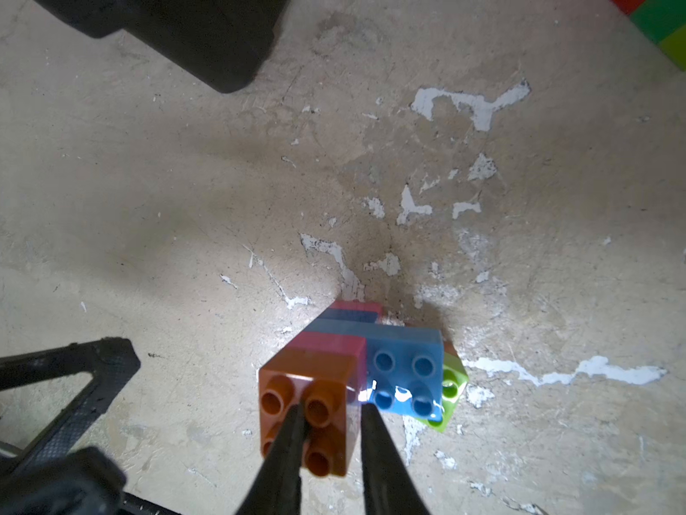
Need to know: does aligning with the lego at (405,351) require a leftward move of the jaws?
No

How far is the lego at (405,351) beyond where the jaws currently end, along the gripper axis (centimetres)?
3.1

